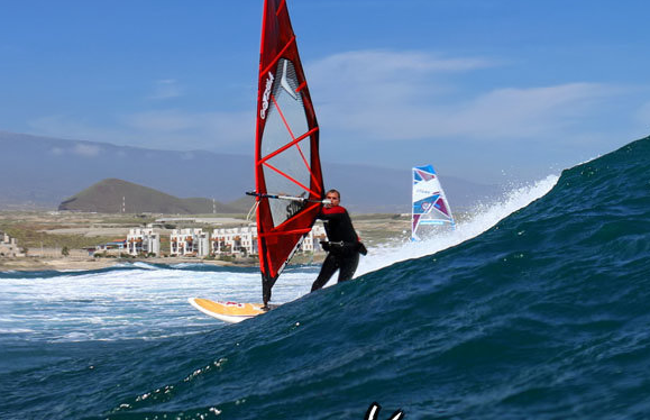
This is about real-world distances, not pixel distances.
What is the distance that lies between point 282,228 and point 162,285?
17045 mm

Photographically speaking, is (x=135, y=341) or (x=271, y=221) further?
(x=271, y=221)

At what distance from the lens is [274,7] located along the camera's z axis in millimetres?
14865

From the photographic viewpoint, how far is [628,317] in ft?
16.8

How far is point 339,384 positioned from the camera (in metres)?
4.86

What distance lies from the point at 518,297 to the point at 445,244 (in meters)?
16.4

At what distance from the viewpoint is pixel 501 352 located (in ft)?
16.3

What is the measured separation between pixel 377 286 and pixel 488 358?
126 inches

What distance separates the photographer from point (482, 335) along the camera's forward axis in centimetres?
536

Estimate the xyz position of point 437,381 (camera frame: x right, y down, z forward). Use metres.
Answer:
(0.63, 0.97, 4.60)

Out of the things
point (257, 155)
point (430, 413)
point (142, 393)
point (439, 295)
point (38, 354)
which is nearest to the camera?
point (430, 413)

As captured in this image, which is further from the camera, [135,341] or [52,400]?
[135,341]

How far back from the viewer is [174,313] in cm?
1736

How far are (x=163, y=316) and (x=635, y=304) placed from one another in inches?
507

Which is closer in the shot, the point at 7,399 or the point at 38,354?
the point at 7,399

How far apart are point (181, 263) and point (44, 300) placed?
2084 inches

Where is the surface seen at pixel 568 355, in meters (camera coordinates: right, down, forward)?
(1.38, 0.82, 4.63)

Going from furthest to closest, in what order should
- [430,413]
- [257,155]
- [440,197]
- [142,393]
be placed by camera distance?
[440,197]
[257,155]
[142,393]
[430,413]

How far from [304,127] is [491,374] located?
11332mm

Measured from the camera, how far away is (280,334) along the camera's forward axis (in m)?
6.84

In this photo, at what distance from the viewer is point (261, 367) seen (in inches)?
225

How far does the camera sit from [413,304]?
681 cm

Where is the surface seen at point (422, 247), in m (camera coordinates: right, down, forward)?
(2.89, 1.11, 23.79)
